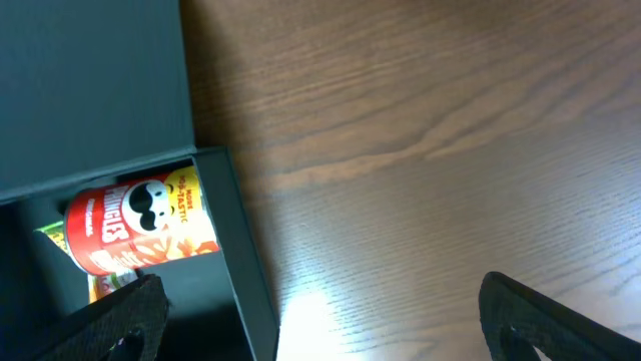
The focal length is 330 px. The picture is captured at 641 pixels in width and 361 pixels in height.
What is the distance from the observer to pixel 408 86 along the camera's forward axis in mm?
279

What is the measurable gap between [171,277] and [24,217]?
5.39 inches

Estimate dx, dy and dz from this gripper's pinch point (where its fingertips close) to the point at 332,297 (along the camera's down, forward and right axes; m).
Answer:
(0.076, 0.211, 0.014)

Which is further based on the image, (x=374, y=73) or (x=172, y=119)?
(x=374, y=73)

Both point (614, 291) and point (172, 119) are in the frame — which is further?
point (614, 291)

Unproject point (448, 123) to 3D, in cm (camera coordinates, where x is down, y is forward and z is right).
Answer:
(-4.8, 28.5, 11.5)

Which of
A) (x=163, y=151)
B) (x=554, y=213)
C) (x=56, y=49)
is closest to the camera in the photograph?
(x=163, y=151)

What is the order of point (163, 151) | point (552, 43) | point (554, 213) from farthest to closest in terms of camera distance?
point (554, 213) > point (552, 43) > point (163, 151)

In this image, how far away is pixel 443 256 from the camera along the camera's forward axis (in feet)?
0.99

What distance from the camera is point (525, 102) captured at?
284 millimetres

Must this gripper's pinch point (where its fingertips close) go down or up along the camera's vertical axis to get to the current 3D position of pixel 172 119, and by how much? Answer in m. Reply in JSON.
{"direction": "up", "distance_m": 0.073}

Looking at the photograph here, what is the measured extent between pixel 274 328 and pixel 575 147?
31.7cm

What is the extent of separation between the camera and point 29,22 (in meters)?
0.24

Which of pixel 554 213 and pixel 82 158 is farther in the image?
pixel 554 213

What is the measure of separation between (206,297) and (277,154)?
0.484 feet

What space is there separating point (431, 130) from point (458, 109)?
0.03m

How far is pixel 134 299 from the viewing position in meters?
0.08

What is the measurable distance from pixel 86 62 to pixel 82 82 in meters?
0.02

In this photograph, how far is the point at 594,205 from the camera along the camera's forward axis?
0.983 feet

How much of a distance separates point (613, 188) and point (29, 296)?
1.735 feet

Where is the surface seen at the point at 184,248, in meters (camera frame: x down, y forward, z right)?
(0.048, 0.227, -0.093)

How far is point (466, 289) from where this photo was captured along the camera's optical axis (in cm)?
30.8

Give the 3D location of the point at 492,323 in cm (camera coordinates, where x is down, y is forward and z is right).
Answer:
(4.0, 8.9, 4.8)

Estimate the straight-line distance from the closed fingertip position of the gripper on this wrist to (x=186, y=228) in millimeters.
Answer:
152

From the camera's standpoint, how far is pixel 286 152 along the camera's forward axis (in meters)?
0.28

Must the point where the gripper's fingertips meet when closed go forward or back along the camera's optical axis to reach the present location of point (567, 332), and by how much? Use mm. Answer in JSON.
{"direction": "back", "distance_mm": 32}

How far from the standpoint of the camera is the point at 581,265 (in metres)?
0.31
